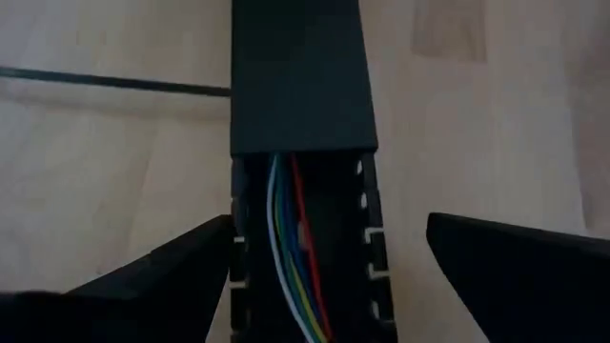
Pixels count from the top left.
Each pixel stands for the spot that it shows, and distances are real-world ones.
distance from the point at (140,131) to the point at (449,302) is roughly 168 millimeters
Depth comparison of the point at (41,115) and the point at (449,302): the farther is the point at (41,115).
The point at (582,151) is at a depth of 157 millimeters.
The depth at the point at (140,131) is 156 millimeters.
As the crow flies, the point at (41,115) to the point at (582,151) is 280 millimeters.
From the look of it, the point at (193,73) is 166 millimeters from the camera.
